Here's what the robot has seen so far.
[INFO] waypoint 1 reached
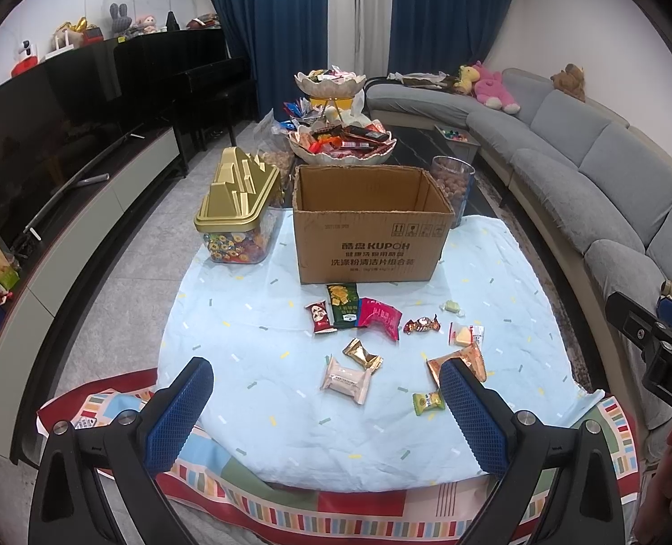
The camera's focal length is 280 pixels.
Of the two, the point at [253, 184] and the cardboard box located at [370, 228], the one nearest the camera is the cardboard box located at [370, 228].
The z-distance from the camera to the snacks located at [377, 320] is 40.0 centimeters.
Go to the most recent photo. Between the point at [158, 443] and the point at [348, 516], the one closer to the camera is the point at [158, 443].
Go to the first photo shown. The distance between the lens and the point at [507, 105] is 166.3 centimeters.
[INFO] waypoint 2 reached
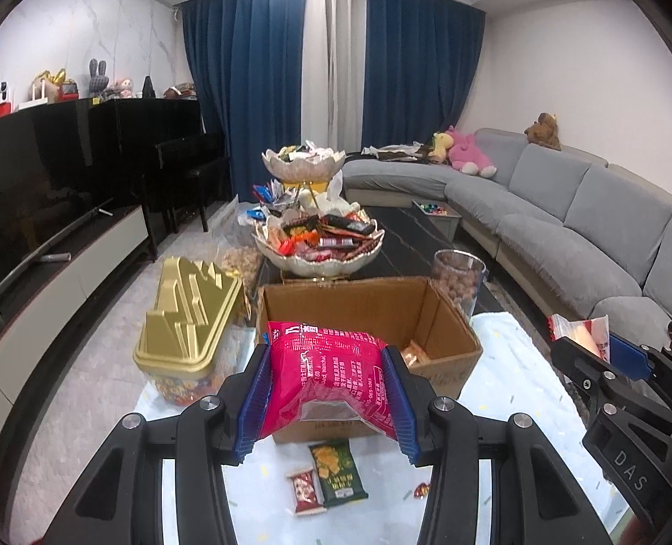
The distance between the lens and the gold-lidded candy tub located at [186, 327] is 30.1 centimeters.
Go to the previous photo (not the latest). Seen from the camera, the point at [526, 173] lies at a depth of 104.8 centimeters.
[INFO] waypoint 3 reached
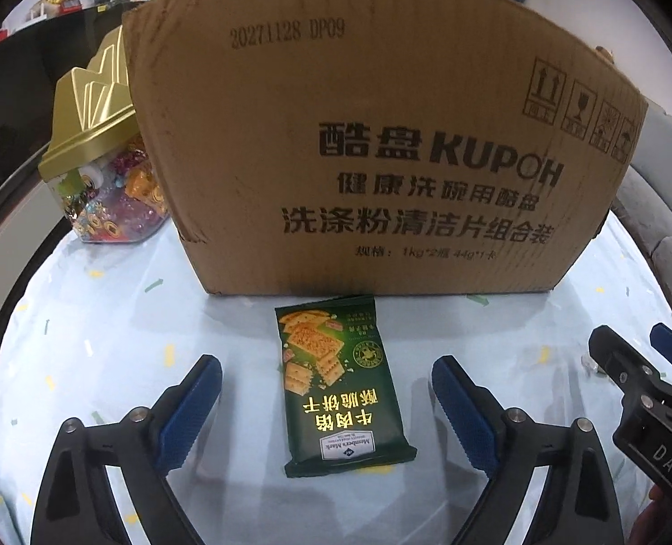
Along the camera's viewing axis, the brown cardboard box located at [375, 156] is 8.8 centimeters out.
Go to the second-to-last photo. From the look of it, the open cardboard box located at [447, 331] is 33.5 centimeters from the camera.
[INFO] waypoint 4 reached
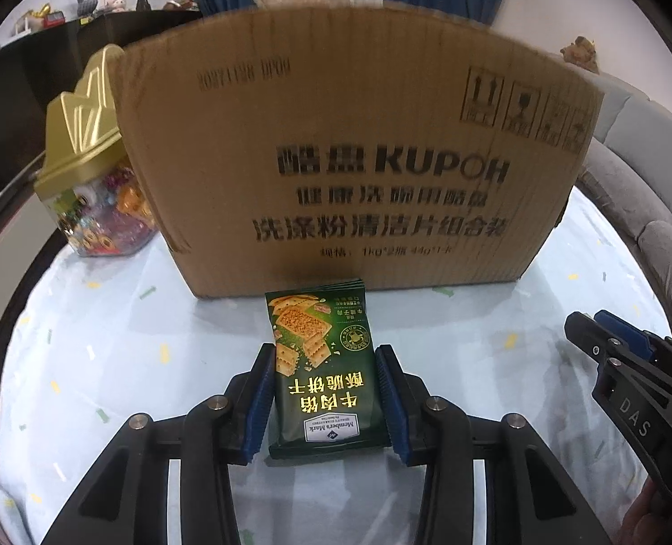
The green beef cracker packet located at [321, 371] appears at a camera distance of 10.3 centimeters.
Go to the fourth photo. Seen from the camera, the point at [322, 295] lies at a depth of 13.2 centimeters.
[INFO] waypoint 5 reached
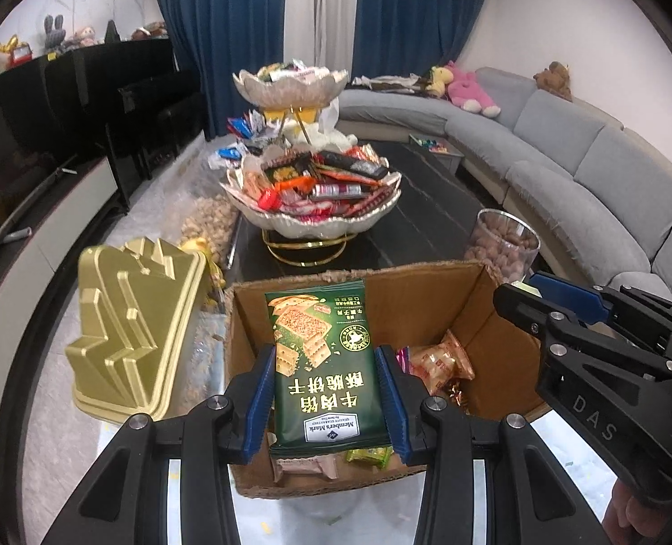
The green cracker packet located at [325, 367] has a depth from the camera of 10.9 centimeters.
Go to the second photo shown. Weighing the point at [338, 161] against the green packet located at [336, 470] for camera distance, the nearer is the green packet located at [336, 470].
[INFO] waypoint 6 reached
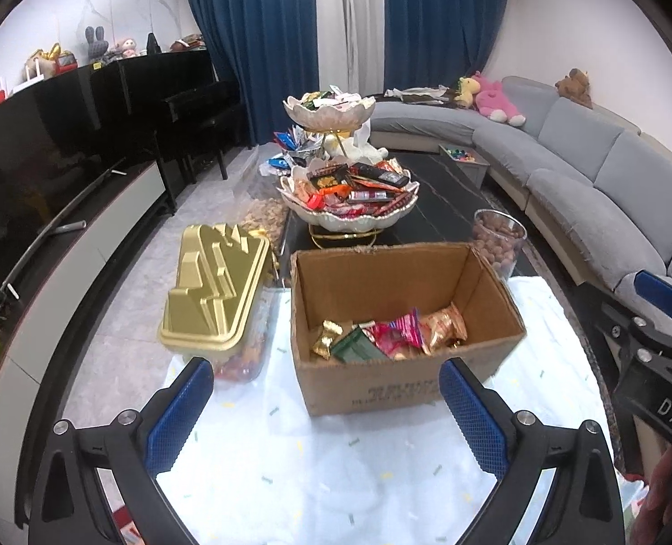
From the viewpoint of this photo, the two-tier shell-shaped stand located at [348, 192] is 50.3 centimeters away.
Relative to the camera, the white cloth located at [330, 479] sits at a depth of 26.0 centimeters.
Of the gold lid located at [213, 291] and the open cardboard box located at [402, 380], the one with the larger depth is the gold lid.
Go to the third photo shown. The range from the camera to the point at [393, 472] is 9.2 centimeters.
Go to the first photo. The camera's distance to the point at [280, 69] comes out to 205.0 centimeters.
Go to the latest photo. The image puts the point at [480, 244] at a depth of 39.6 centimeters.
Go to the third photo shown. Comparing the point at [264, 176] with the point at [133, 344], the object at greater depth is the point at [133, 344].
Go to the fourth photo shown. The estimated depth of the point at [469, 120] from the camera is 8.8 centimeters.
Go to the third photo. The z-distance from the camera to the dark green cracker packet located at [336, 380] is 10.8 centimeters.
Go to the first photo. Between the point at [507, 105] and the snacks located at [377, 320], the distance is 238.0 centimeters.
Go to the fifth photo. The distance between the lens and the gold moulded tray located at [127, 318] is 17.9 centimeters.
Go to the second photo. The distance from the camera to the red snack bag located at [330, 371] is 9.2 centimeters.
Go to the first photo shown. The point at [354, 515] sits 29.8 centimeters from the camera.
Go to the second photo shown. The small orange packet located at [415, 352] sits 38.6 centimeters from the camera.
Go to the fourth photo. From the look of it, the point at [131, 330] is 14.7 centimeters from the camera.
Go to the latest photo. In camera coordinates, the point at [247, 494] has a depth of 24.0 centimeters.
